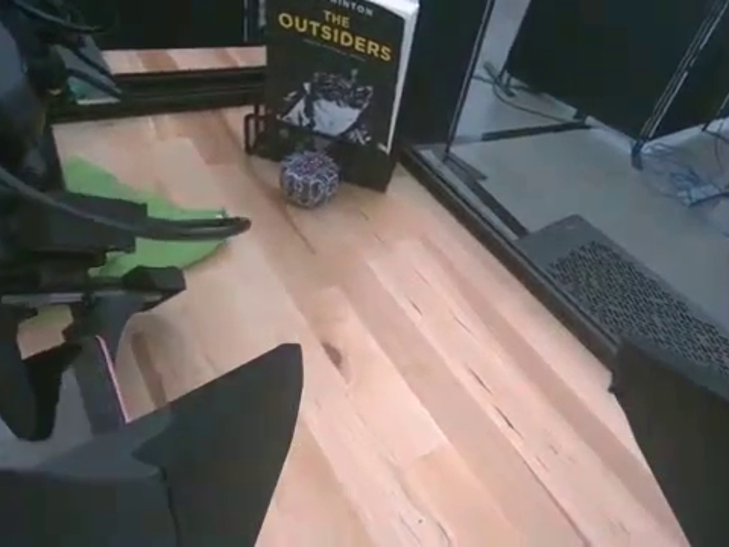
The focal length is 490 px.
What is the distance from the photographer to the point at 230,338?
0.415 meters

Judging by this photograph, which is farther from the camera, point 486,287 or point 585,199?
point 585,199

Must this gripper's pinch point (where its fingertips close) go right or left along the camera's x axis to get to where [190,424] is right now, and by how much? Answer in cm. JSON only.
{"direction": "left", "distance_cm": 4.5}

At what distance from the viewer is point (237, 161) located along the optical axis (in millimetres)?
600

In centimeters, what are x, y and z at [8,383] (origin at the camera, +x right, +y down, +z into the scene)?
(-19.5, 6.1, 28.9)

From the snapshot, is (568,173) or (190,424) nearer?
(190,424)

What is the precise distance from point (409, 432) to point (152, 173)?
0.394 metres

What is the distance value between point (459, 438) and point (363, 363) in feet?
0.324

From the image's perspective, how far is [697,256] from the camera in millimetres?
2075

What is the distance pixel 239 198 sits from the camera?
550 millimetres

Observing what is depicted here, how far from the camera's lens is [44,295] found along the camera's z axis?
318mm

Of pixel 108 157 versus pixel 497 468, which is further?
pixel 108 157

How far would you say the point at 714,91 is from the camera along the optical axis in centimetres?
273.4

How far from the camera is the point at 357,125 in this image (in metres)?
0.539

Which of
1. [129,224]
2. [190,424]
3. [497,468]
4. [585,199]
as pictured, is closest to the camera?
[190,424]

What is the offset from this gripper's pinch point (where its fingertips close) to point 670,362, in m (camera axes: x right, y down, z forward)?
(0.036, -0.003, -0.021)

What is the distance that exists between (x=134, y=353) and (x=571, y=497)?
1.146 ft

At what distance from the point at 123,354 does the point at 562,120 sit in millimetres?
3014

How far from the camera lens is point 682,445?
0.258 feet

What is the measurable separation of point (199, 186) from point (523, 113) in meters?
2.713

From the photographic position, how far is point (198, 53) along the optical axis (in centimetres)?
77.9

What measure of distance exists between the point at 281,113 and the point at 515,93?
2.898m

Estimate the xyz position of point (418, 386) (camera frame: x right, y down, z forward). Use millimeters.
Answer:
(45, 94, 406)

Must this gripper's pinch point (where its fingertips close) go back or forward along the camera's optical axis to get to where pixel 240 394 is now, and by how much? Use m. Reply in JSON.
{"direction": "back", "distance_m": 0.029}

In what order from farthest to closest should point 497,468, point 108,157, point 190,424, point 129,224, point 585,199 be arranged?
1. point 585,199
2. point 108,157
3. point 497,468
4. point 129,224
5. point 190,424

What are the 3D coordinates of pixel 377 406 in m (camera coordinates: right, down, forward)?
(0.011, 0.105, 0.387)

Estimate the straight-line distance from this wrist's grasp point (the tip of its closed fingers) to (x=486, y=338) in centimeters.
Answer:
36.3
